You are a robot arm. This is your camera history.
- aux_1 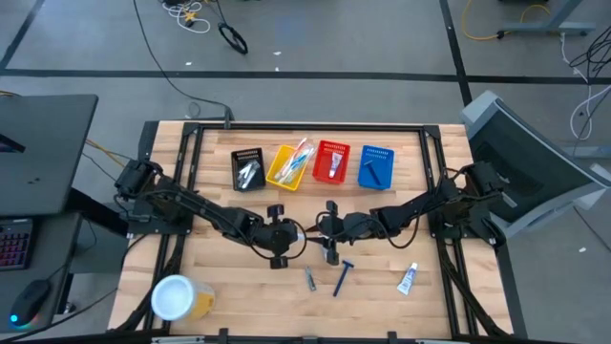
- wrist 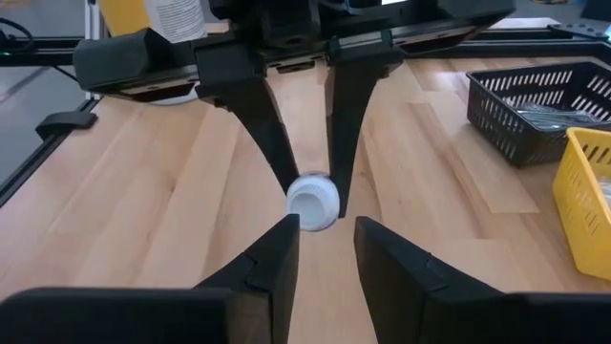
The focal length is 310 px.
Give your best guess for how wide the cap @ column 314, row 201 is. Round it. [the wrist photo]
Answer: roughly 2 centimeters
